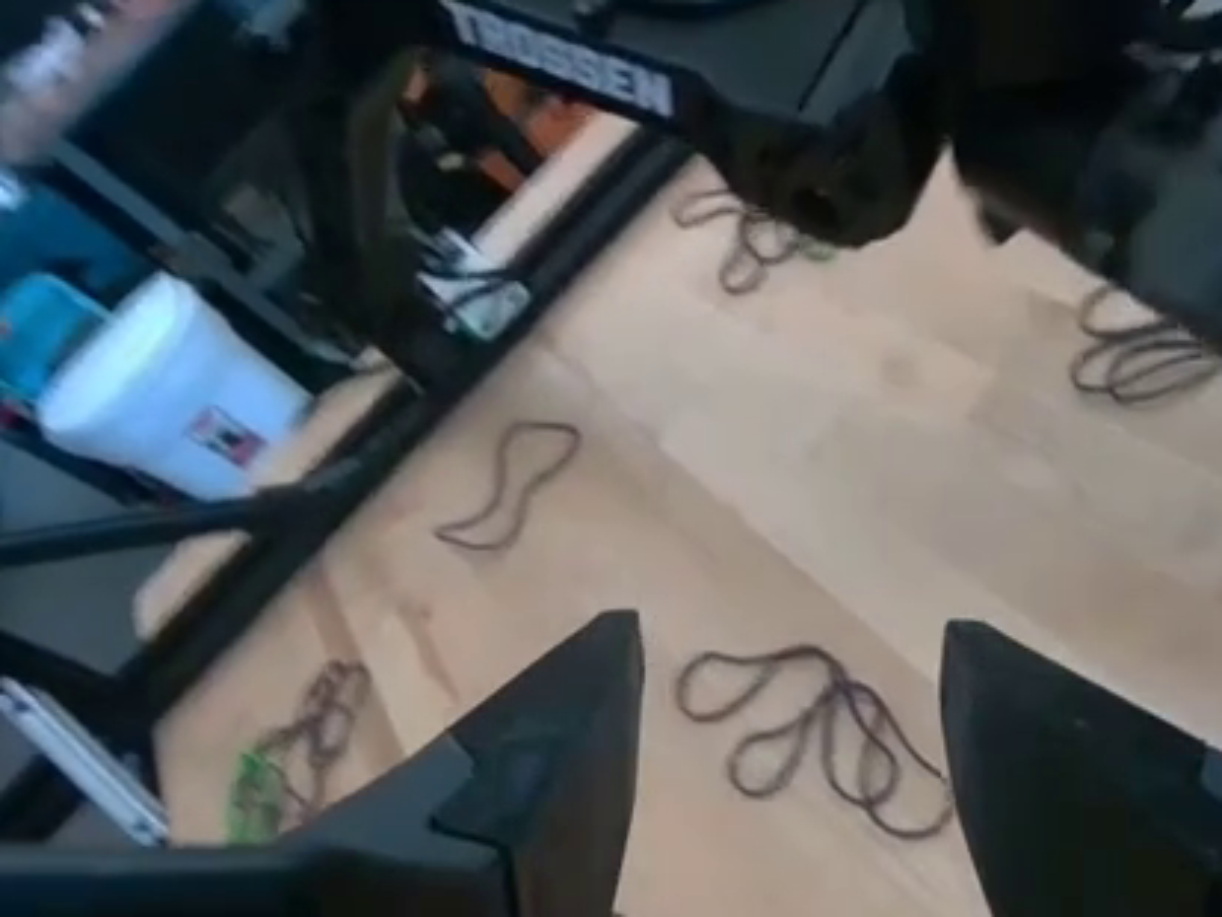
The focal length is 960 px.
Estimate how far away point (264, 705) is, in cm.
66.6
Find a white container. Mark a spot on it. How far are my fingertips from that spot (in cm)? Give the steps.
Where the fingertips would meet: pixel (799, 650), depth ≈ 10.9 cm
White container: pixel (167, 403), depth ≈ 218.0 cm
Forward = object depth - fingertip depth = 218.0 - 10.9 = 207.1 cm
Right of the fingertips ≈ -124.2 cm
Down from the fingertips ≈ -20.9 cm
Total distance = √(forward² + right² + down²) = √(207.1² + (-124.2)² + (-20.9)²) = 242.4 cm
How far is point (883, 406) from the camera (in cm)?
50.8
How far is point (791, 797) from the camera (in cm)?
41.5
